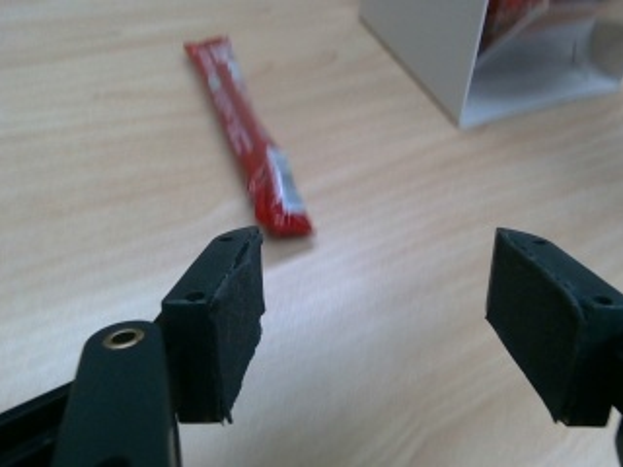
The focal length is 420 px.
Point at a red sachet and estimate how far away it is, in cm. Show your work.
Location: (246, 137)
Edge pixels: (230, 147), (266, 132)
Span in pixels = sqrt((266 - 230)^2 + (147 - 132)^2) = 39 px
True span: about 1.8 cm
Distance from the camera = focal length * true span / span in pixels = 420 * 1.8 / 39 = 19.4 cm
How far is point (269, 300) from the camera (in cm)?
16.2
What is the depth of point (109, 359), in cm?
6.2
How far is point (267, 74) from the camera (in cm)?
24.6
